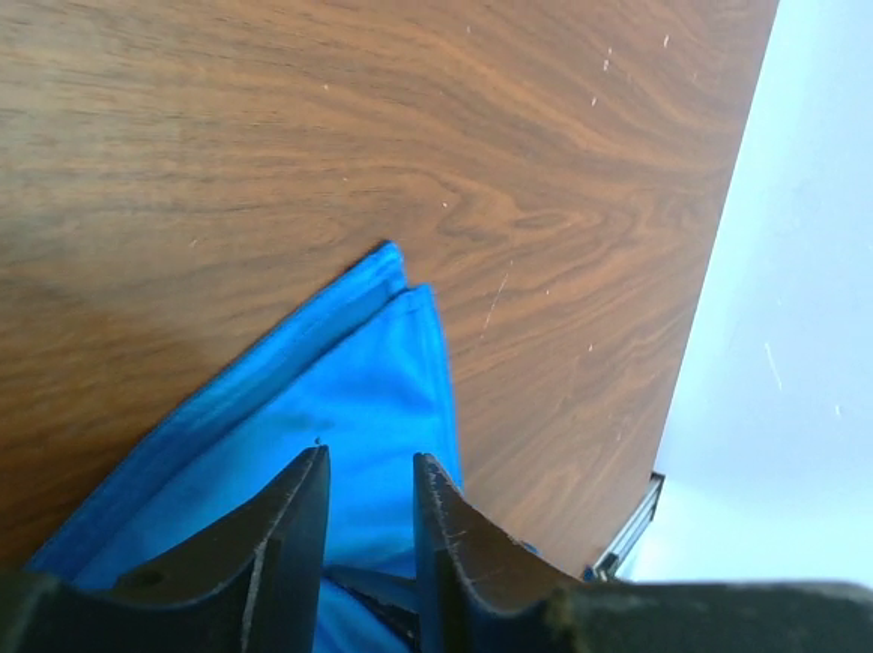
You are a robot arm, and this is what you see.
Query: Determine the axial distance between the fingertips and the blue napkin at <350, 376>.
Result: 1.9 inches.
